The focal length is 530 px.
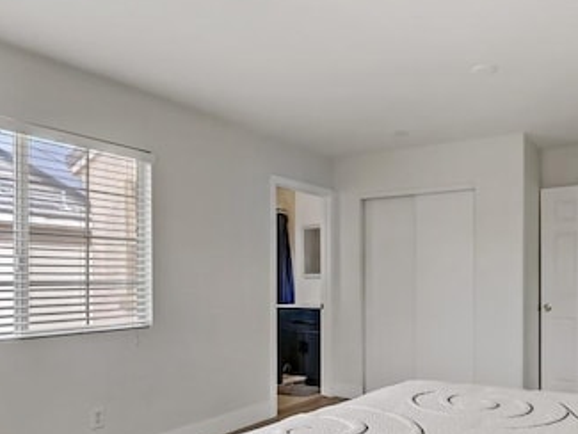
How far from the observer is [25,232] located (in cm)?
309

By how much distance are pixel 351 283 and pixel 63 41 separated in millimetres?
3007

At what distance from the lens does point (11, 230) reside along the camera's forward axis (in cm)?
304

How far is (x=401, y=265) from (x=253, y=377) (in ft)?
5.48

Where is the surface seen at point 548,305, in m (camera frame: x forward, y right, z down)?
(4.21, 2.26, 0.76)

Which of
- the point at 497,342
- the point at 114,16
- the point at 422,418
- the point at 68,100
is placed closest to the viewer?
the point at 422,418

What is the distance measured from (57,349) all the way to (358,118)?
248 centimetres

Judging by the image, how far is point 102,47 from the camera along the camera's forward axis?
3068 millimetres

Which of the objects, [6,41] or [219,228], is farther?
[219,228]

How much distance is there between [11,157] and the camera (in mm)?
3103

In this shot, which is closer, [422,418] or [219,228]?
[422,418]

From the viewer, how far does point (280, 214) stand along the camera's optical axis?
637 centimetres

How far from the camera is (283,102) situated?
3.74 m

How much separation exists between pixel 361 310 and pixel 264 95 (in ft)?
7.55

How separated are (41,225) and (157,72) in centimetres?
106

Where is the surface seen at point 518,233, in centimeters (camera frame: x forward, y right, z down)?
(407, 189, 13)

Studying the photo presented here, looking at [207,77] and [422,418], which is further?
[207,77]

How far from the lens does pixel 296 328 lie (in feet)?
19.3

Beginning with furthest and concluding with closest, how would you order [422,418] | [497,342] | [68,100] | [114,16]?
[497,342]
[68,100]
[114,16]
[422,418]

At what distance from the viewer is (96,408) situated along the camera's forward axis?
3270mm

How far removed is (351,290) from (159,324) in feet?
6.50

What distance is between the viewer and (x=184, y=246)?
12.7 ft

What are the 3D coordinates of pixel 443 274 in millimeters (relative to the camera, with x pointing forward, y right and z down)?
(4523, 1389, 515)
